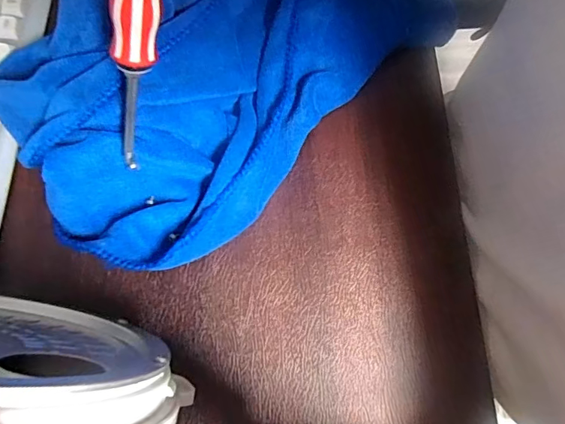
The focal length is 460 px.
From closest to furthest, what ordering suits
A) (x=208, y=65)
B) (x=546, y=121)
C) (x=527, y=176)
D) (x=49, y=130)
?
(x=546, y=121), (x=527, y=176), (x=49, y=130), (x=208, y=65)

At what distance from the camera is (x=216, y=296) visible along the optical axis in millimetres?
325

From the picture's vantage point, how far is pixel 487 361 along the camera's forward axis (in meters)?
0.333

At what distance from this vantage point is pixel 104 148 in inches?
12.01

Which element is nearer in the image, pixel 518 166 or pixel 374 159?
pixel 518 166

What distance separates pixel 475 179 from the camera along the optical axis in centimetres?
32.4

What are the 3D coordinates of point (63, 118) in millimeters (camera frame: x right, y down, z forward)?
(-138, -59, 285)

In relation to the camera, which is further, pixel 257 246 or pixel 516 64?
pixel 257 246

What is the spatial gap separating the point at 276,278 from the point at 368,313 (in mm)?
68

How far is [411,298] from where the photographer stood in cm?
32.9

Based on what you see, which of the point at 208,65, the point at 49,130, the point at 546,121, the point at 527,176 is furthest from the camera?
the point at 208,65

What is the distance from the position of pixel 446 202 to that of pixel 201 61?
20.9cm

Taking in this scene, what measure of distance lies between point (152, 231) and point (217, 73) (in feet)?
0.393

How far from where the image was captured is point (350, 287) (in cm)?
32.9

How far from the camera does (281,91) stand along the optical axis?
32.0 cm

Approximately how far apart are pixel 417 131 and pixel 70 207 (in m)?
0.257

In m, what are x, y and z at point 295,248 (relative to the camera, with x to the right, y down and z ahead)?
(0.009, 0.025, 0.332)

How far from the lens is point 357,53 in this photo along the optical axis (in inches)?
13.12

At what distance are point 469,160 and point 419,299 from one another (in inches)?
4.08

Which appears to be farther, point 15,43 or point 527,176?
point 15,43

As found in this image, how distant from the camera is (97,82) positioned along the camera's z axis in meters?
0.291

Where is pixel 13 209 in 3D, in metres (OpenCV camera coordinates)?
(-0.189, -0.002, 0.324)
